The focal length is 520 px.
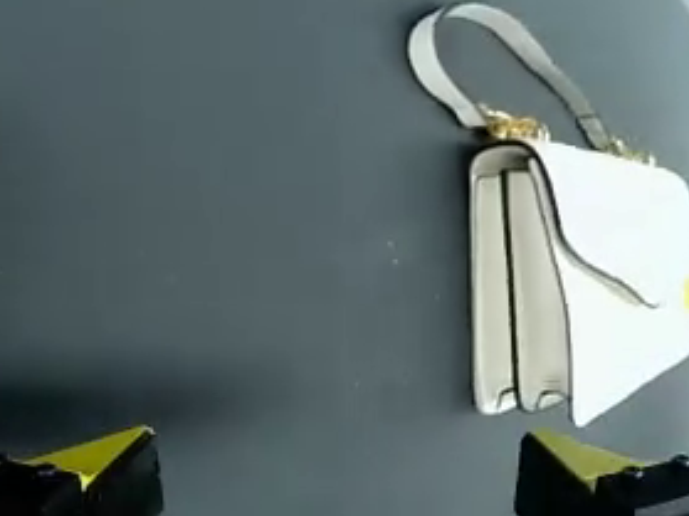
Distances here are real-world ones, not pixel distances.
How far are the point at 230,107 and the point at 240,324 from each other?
0.259ft

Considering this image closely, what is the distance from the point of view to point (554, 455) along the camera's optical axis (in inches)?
3.74

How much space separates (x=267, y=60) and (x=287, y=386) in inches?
4.95

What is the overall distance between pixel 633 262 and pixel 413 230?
0.434ft

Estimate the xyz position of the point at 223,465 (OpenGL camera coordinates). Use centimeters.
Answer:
(-4.3, -7.5, -17.5)

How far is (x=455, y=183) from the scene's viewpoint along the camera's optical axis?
0.251m

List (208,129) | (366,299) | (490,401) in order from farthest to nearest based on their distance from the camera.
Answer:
(490,401) > (366,299) > (208,129)

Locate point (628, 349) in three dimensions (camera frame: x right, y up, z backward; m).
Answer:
(0.155, -0.050, -0.252)

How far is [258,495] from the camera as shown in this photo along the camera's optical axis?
0.595ft

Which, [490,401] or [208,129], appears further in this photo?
[490,401]

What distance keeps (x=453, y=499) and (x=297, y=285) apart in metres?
0.142

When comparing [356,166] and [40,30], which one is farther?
[356,166]

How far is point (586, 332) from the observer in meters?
0.225

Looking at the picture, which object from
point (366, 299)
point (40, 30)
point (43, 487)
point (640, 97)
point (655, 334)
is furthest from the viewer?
point (640, 97)

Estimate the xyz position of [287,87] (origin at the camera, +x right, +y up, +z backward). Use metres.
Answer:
(-0.022, 0.067, -0.197)

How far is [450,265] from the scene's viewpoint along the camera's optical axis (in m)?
0.245

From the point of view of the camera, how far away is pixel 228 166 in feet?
0.597

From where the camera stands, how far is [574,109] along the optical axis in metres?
0.331

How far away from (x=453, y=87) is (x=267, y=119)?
0.335 ft

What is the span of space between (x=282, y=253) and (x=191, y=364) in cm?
5.3

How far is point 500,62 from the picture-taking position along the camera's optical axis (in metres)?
0.282

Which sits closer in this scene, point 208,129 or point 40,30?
point 40,30

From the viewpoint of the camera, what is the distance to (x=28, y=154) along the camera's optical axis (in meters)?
0.140
